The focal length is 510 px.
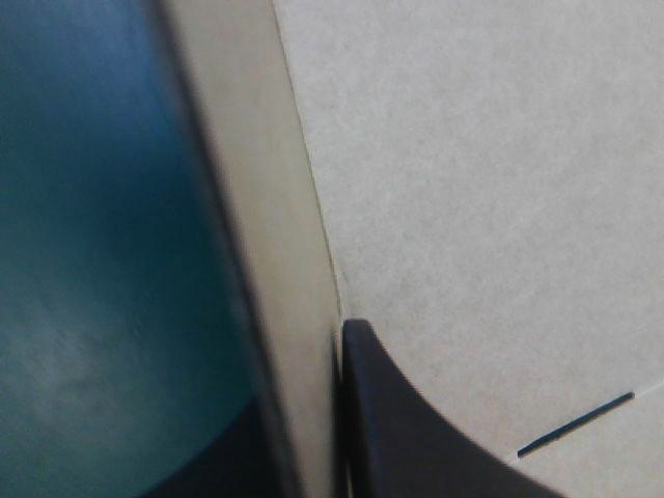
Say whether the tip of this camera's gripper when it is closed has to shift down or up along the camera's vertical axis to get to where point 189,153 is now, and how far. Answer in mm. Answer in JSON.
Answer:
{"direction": "up", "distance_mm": 56}

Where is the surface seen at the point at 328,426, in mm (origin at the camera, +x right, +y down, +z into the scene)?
(0, 34, 86)

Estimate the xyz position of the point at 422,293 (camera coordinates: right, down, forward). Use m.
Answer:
(0.037, 0.028, 0.204)

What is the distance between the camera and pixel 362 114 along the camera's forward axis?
0.187m

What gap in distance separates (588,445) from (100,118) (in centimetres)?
23.9

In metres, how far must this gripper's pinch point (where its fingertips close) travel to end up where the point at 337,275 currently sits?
0.076

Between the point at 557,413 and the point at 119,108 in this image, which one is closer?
the point at 119,108

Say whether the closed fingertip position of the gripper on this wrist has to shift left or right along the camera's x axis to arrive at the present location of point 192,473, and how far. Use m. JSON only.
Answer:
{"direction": "left", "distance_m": 0.018}

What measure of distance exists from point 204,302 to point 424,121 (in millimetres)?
105

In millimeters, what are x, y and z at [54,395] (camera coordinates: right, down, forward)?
(-96, 61, 183)

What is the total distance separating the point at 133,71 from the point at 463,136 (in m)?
0.120

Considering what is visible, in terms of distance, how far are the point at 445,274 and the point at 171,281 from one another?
0.105 metres

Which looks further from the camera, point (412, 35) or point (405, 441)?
point (412, 35)

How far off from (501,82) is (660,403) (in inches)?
6.46

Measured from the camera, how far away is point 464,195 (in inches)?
7.93

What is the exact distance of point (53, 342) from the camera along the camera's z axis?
0.179 metres

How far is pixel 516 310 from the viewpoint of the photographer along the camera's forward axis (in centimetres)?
21.4

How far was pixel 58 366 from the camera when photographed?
0.181 m

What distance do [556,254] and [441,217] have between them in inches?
2.13

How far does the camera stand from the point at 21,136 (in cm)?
16.5

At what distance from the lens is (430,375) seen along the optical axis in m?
0.209

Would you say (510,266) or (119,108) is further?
(510,266)

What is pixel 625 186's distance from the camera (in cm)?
21.6

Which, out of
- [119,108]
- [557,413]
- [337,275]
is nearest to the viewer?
[119,108]

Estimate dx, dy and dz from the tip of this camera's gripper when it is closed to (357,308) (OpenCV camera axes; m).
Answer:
(0.010, 0.002, 0.079)

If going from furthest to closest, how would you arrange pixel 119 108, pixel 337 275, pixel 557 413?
pixel 557 413 > pixel 337 275 > pixel 119 108

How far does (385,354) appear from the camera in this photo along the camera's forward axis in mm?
98
